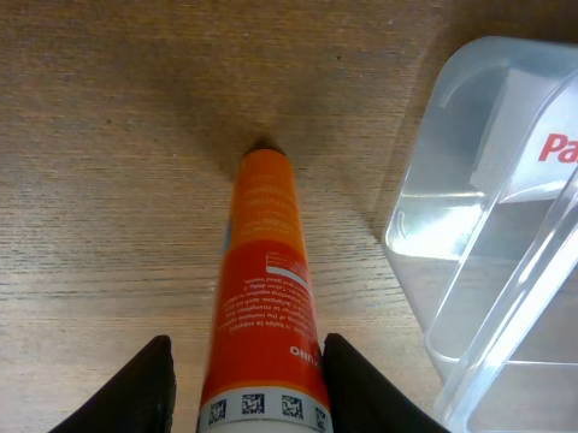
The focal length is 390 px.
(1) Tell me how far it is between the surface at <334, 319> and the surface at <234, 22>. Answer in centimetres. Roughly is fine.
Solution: Looks like 18 cm.
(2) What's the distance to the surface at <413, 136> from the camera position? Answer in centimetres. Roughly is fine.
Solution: It's about 19 cm away.
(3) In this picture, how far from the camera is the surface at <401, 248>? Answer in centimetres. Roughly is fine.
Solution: That's 22 cm.
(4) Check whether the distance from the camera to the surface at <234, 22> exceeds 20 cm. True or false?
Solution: false
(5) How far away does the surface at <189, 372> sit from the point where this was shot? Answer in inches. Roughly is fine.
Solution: About 10 in from the camera.
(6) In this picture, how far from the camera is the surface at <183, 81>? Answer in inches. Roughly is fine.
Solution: Approximately 6 in.
